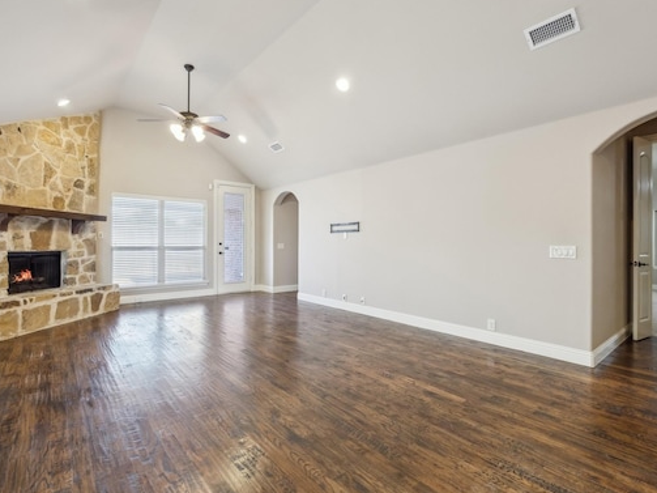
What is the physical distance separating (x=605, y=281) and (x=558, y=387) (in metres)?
1.68

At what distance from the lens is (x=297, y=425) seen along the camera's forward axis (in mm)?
2365

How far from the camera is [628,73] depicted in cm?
314

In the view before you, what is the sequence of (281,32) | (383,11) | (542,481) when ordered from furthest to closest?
(281,32), (383,11), (542,481)

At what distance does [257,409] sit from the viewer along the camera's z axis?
2570mm

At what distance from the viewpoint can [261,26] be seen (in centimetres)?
392

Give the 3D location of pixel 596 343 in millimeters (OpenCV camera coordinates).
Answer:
(2821, 1025, 3776)

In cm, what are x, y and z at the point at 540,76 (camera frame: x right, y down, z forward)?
(203, -164, 344)

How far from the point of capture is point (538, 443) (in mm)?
2230

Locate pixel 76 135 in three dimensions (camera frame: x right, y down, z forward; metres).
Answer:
(-4.40, -1.93, 5.81)

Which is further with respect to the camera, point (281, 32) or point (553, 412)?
point (281, 32)

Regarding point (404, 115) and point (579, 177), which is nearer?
point (579, 177)

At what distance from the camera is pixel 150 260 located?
692 centimetres

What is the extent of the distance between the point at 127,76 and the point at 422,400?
5920 mm

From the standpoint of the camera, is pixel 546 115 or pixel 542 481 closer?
pixel 542 481

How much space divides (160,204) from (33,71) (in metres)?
3.67

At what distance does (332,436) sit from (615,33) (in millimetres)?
3769

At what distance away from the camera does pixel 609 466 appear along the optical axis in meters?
2.03

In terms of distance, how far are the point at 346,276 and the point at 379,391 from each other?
3.55 meters

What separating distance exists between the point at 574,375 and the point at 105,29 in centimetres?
576

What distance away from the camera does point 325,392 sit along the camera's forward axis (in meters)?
2.89

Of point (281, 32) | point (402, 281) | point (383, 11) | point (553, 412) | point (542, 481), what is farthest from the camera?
point (402, 281)

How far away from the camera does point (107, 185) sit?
21.0 ft
